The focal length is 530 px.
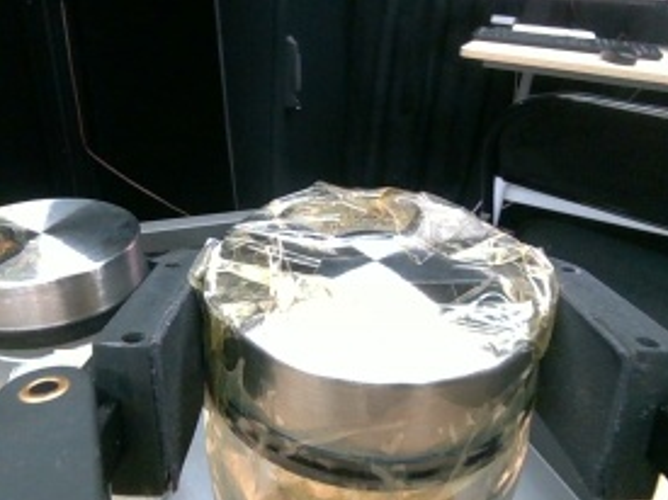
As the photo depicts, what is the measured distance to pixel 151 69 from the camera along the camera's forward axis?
1.187m

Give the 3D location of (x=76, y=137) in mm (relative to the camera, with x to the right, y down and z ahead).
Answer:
(-627, -275, 1262)

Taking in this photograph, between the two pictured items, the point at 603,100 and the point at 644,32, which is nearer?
the point at 603,100

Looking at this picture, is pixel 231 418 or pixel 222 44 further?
pixel 222 44

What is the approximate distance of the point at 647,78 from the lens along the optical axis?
1.256 metres

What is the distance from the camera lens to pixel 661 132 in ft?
2.467

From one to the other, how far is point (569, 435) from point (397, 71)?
2.153 meters

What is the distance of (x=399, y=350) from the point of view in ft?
0.228

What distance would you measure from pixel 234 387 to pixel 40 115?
136.3 centimetres

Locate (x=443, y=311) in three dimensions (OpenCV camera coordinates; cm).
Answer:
(1.5, 0.9, 7.6)

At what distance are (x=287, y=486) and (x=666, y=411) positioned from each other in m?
0.052

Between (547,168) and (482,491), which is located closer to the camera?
(482,491)

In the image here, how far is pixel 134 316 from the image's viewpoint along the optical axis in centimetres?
7.5

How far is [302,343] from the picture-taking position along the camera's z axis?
70 millimetres

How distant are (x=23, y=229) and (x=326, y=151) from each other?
2.011 m

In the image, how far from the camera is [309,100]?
72.18 inches

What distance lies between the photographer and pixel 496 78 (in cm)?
194.3

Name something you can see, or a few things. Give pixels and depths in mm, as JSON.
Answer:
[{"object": "jar", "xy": [375, 360], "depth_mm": 68}]
